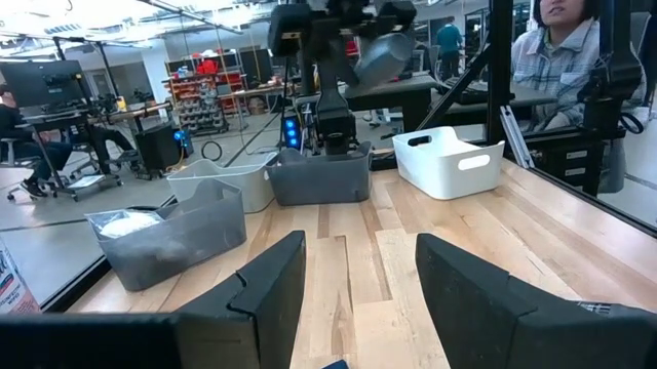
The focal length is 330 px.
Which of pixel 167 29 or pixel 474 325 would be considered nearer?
pixel 474 325

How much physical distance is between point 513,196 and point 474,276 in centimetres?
40.0

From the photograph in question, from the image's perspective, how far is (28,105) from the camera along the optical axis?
2.635 m

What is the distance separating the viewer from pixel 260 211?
493mm

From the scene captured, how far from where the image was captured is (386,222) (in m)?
0.409

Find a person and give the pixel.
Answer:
[561,42]

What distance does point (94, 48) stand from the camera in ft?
10.888

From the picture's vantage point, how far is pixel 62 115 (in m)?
2.811

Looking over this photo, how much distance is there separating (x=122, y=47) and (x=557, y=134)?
3.959 m

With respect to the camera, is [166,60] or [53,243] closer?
[53,243]

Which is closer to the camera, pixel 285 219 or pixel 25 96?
pixel 285 219

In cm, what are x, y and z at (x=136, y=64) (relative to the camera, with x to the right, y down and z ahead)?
(-203.4, -128.8, 342.9)

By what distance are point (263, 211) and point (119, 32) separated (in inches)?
150.60

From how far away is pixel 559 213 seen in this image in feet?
1.223

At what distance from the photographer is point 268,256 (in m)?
0.083

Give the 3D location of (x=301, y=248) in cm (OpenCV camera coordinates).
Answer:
(-0.8, 1.7, 9.4)

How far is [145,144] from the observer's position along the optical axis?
3080 millimetres

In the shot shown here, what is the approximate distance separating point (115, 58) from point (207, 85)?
975 millimetres
